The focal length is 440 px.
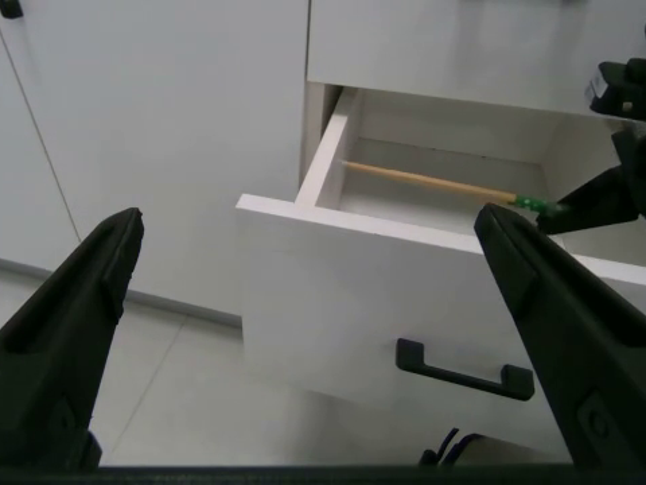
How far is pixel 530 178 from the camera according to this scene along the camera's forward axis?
0.683 metres

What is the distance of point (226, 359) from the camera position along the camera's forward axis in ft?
2.532

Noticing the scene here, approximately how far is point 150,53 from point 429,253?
0.385 meters

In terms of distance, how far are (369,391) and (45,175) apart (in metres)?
0.555

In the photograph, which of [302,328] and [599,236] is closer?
[302,328]

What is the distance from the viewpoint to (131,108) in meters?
0.531

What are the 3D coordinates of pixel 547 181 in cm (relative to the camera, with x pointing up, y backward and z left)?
(8.9, -67.7, -32.2)

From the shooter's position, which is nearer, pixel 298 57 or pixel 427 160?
pixel 298 57

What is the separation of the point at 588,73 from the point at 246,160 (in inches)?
14.32

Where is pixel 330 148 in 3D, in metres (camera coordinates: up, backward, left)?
(0.095, -0.456, -0.005)

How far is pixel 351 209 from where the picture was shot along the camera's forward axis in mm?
600

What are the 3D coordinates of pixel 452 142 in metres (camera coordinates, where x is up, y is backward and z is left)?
(0.155, -0.709, -0.197)

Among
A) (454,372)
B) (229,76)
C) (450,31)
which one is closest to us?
(454,372)

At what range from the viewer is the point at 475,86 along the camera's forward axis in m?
0.456

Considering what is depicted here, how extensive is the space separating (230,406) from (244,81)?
1.674 ft

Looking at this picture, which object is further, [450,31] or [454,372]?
[450,31]

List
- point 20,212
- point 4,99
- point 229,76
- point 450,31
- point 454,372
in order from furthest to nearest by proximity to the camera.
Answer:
point 20,212 > point 4,99 > point 229,76 > point 450,31 > point 454,372

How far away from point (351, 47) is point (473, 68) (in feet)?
0.391

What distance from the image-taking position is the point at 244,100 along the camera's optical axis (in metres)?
0.502

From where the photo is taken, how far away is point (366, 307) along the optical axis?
0.371m

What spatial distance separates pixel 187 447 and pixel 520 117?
2.313ft

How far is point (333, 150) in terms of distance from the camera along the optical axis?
1.495 feet

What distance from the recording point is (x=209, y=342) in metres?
0.791
